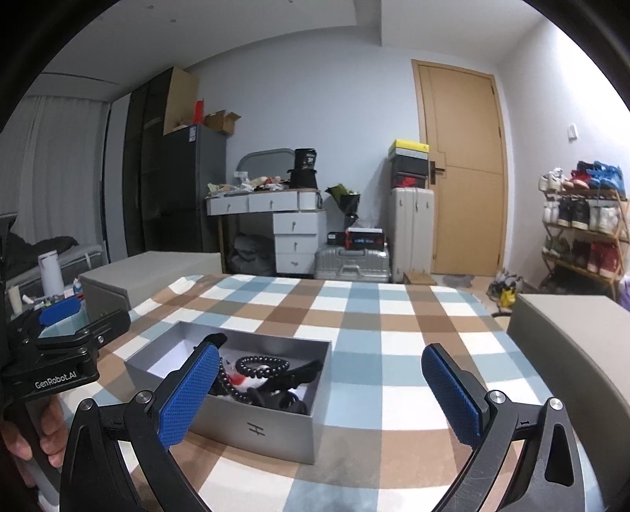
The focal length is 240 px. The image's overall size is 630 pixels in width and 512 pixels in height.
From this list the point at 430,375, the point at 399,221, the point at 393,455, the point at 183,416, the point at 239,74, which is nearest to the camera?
the point at 183,416

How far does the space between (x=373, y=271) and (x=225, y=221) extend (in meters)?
1.384

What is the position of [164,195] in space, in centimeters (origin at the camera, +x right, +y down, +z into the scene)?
(-146.7, -72.8, 182.9)

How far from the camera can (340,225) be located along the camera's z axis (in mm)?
2047

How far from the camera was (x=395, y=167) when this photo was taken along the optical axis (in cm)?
161.9

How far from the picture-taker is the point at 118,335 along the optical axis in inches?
4.80

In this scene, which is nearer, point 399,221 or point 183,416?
point 183,416

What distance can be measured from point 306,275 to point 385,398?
164.2cm

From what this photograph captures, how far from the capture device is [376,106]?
68.24 inches

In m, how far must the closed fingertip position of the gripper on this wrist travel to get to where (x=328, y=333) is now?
0.224

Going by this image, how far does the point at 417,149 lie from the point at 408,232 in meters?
0.613

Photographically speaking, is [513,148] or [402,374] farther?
[513,148]

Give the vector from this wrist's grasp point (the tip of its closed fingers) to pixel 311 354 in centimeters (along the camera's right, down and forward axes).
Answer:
(-1.1, 4.0, 9.2)

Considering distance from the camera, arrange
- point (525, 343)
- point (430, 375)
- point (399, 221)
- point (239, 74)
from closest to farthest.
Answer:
point (430, 375)
point (525, 343)
point (399, 221)
point (239, 74)

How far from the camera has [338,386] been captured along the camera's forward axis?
237 mm

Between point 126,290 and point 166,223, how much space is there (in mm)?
1913

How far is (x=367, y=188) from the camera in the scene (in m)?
1.960

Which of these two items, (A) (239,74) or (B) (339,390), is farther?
(A) (239,74)

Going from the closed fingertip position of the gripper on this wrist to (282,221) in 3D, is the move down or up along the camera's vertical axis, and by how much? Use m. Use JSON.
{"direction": "up", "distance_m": 0.417}

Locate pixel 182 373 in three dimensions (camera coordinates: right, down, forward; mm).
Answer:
(-52, 38, 75)

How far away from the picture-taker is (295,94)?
181.2 centimetres

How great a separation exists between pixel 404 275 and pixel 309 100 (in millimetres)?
1754

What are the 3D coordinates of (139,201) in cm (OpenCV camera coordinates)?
(-192.5, -76.9, 195.2)

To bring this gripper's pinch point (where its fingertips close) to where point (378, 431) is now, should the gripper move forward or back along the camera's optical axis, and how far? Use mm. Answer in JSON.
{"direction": "forward", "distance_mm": 47}

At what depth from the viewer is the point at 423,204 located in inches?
57.58

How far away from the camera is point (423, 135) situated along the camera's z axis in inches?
68.40

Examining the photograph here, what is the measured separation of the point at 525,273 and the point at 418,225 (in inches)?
45.41
